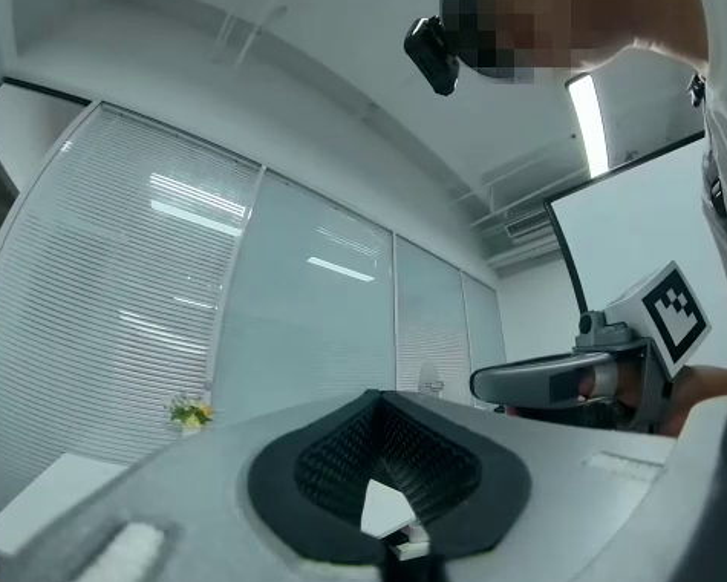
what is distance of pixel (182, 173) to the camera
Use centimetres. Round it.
Looks like 94 centimetres.
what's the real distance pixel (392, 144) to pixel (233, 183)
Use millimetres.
Estimated: 1875 millimetres.
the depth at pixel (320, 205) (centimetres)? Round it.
It's 146 centimetres away.
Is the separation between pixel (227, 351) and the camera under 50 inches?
Yes
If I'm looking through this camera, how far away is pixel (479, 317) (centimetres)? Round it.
Around 251 centimetres.
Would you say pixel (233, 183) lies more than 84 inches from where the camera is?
No
